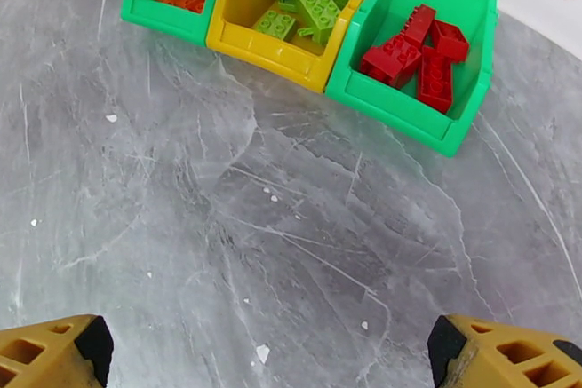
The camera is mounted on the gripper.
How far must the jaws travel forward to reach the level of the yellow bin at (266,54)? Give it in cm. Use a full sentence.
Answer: Along the gripper's pointing direction, the yellow bin at (266,54) lies ahead of the fingertips by 26 cm.
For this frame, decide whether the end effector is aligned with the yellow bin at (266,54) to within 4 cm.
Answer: yes
